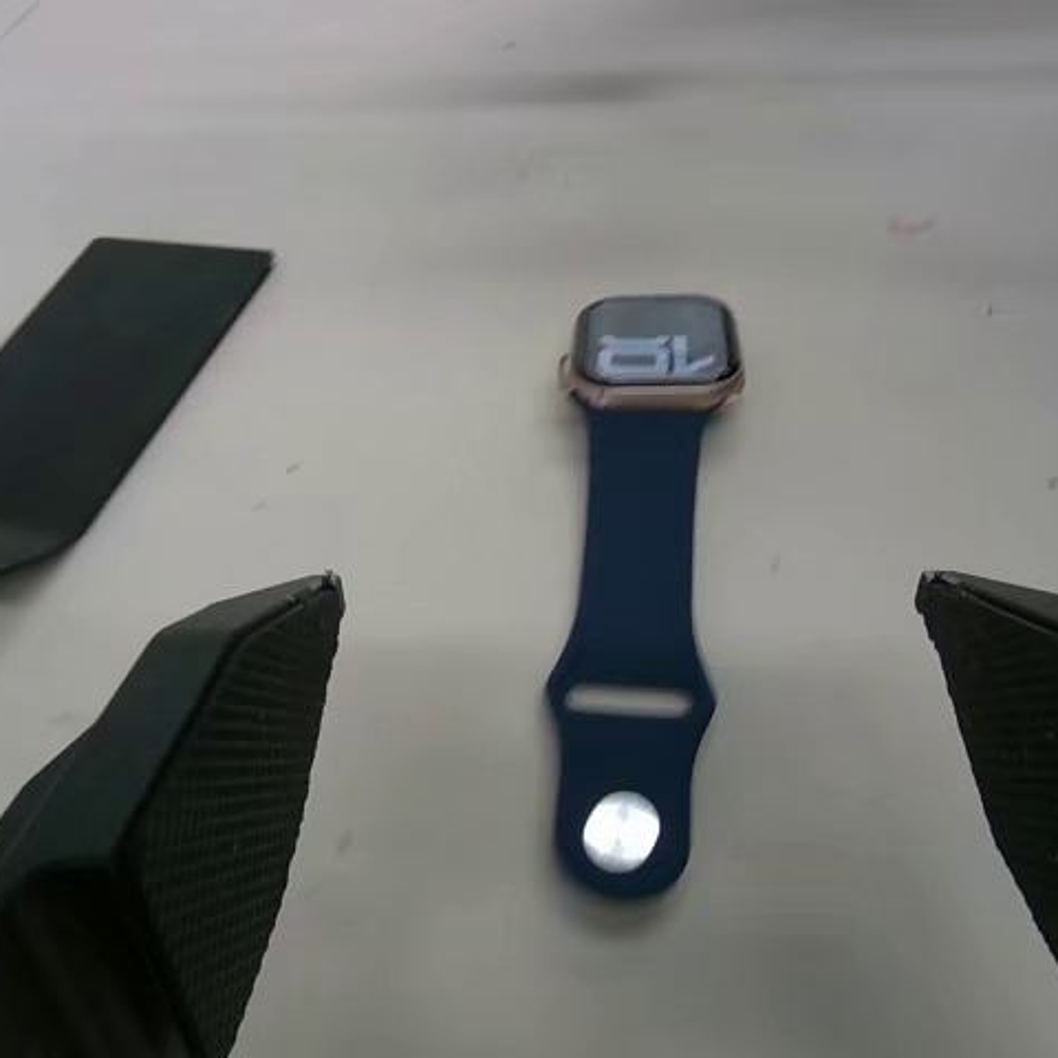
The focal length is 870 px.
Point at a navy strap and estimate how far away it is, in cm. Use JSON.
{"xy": [635, 633], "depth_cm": 15.4}
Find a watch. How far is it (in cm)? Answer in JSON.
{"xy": [649, 373], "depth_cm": 18.3}
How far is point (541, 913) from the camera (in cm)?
12.7
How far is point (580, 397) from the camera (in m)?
0.189
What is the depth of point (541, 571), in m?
0.167
